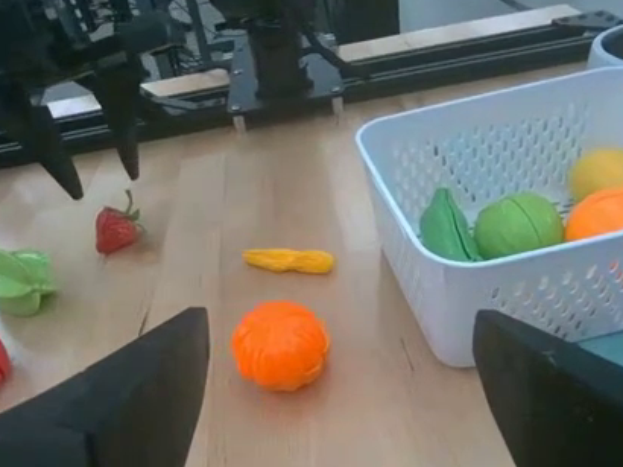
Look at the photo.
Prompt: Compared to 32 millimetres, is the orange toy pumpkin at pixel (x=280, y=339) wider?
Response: yes

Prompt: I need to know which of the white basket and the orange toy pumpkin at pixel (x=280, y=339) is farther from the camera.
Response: the white basket

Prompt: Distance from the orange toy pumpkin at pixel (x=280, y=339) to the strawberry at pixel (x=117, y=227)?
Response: about 198 millimetres

